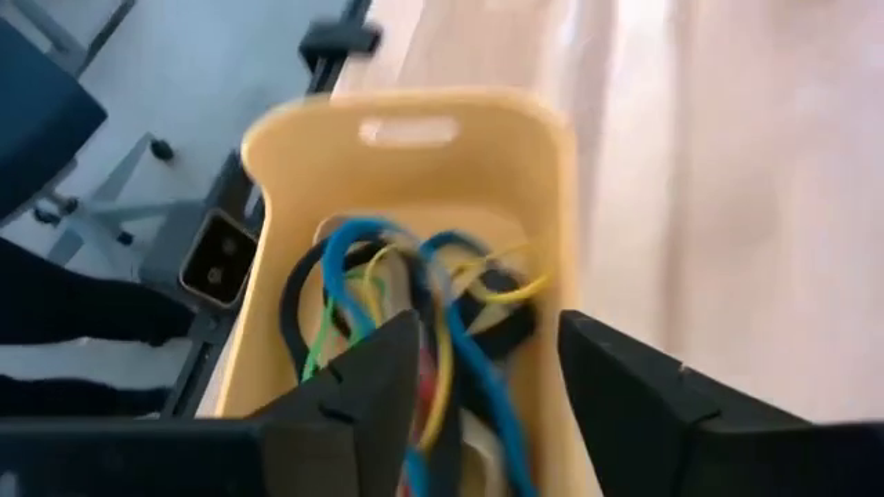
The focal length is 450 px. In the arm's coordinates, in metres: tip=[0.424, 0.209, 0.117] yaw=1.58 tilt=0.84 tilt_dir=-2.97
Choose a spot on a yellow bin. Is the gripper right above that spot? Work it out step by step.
Yellow bin: pixel (339, 158)
Spot straight below the gripper: (505, 387)
Error right in the picture ≈ -0.074 m
Error up in the picture ≈ 0.106 m
Picture right, in the arm's axes = (cos(yaw), sin(yaw)) = (cos(1.58), sin(1.58)) = (-0.009, 1.000)
Picture up, in the arm's axes = (-sin(yaw), cos(yaw)) = (-1.000, -0.009)
Move = error right × picture right + error up × picture up = -0.074 × (-0.009, 1.000) + 0.106 × (-1.000, -0.009) = (-0.105, -0.075) m
New position = tip + move = (0.424, 0.209) + (-0.105, -0.075) = (0.319, 0.134) m
Length of the move = √((-0.105)² + (-0.075)²) = 0.129 m
Lined up (within 0.02 m)? 0.129 ≥ 0.02, so no
